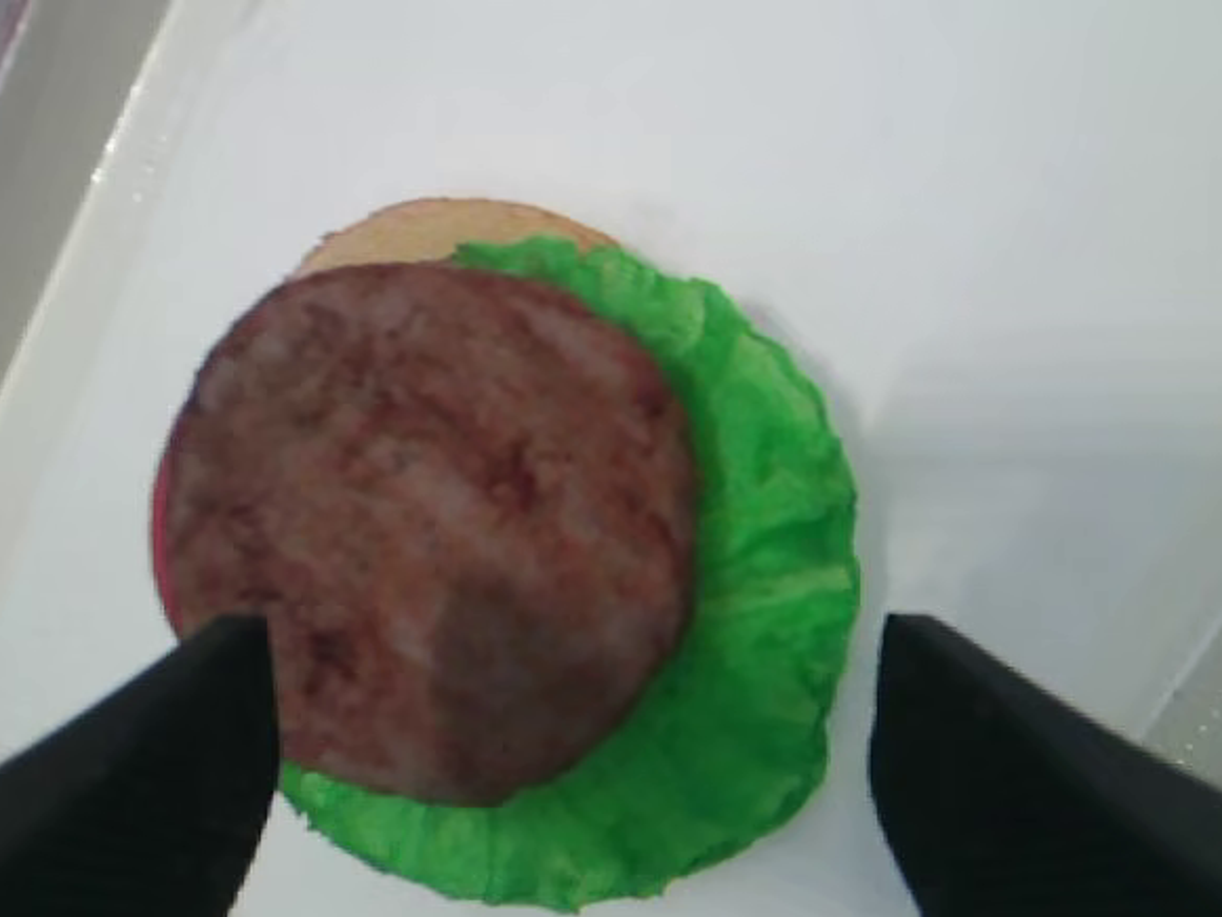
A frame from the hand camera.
Tell me if the dark brown meat patty would slide into a 0.2 m opening without touching the sides.
[A] Yes
[B] No

[A]

From this vantage point, how far off is the dark brown meat patty?
[A] 0.110 m
[B] 0.078 m
[C] 0.154 m

[C]

